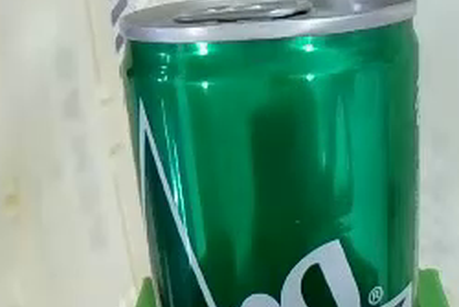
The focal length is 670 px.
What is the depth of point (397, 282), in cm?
11.1
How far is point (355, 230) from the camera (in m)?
0.10
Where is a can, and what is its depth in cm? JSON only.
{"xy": [272, 100], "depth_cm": 9.4}
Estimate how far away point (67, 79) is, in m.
0.22
